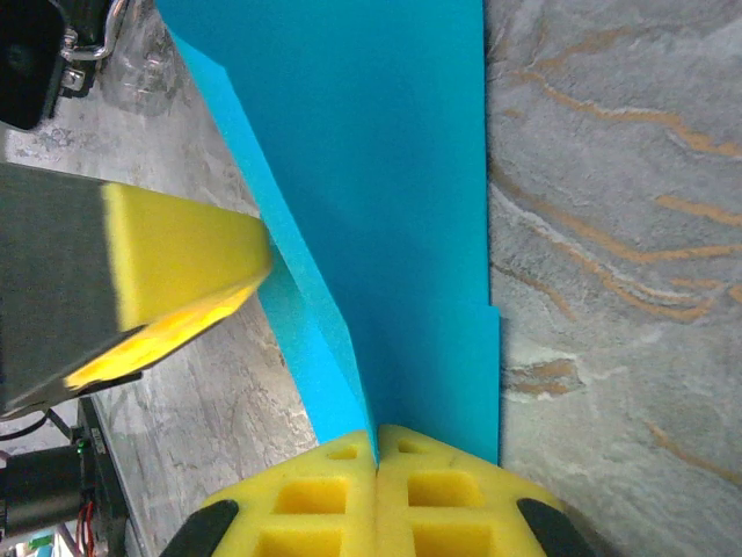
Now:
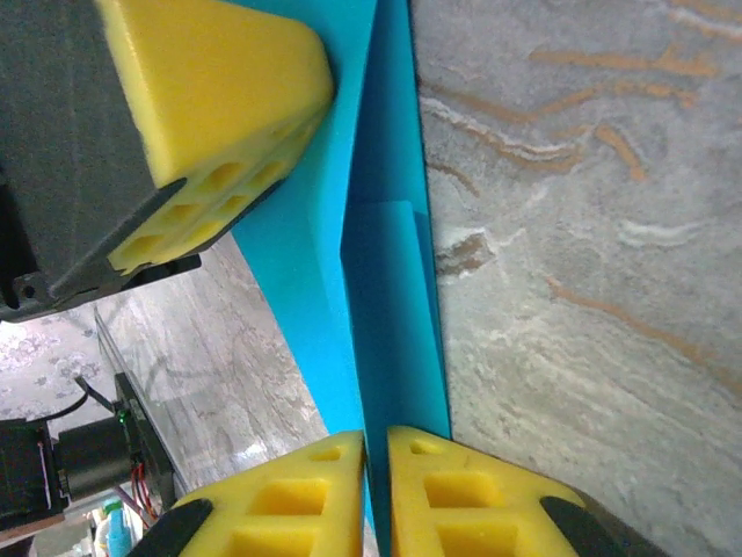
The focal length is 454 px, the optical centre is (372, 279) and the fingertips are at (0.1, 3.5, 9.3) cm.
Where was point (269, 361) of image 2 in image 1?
[278, 429]
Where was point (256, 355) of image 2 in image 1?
[263, 419]
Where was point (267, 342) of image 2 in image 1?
[279, 409]
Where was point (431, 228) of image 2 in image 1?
[508, 338]
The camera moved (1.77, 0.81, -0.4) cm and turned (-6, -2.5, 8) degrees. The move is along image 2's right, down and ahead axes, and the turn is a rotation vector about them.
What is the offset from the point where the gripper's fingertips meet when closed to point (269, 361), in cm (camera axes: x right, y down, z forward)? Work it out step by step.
Match in image 1: (278, 429)
Lens distortion: small
Corrected for the turn = (278, 429) rotated by (6, 2.5, -8) degrees = (319, 387)
Shift in x = 319 − 269 = 50 px
Pixels from centre = 319 − 372 = -53 px
Depth = (focal length × move right − pixels from centre × move ahead) ÷ shift = (454 × 1.77 − (-53) × (-0.4)) ÷ 50 = (803.58 − 21.2) ÷ 50 = 782.38 ÷ 50 = 15.6 cm
Right of the camera = (x − centre x) × depth ÷ focal length = (269 − 372) × 15.6 ÷ 454 = -3.5 cm
Down from the camera = (y − centre y) × depth ÷ focal length = (361 − 279) × 15.6 ÷ 454 = 2.8 cm
From the fingertips = (right, down, depth) − fingertips = (-3.5, 2.8, 15.6) − (0.1, 3.5, 9.3) = (-3.6, -0.7, 6.3) cm
Between the fingers? no
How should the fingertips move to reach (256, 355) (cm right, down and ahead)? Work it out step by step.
Match in image 1: (263, 419)
Lens distortion: small
Corrected for the turn = (263, 419) rotated by (6, 2.5, -8) degrees = (303, 379)
Shift in x = 303 − 256 = 47 px
Pixels from centre = 303 − 372 = -69 px
Depth = (focal length × move right − pixels from centre × move ahead) ÷ shift = (454 × 1.77 − (-69) × (-0.4)) ÷ 47 = (803.58 − 27.6) ÷ 47 = 775.98 ÷ 47 = 16.5 cm
Right of the camera = (x − centre x) × depth ÷ focal length = (256 − 372) × 16.5 ÷ 454 = -4.2 cm
Down from the camera = (y − centre y) × depth ÷ focal length = (355 − 279) × 16.5 ÷ 454 = 2.8 cm
From the fingertips = (right, down, depth) − fingertips = (-4.2, 2.8, 16.5) − (0.1, 3.5, 9.3) = (-4.3, -0.7, 7.2) cm
Between the fingers? no
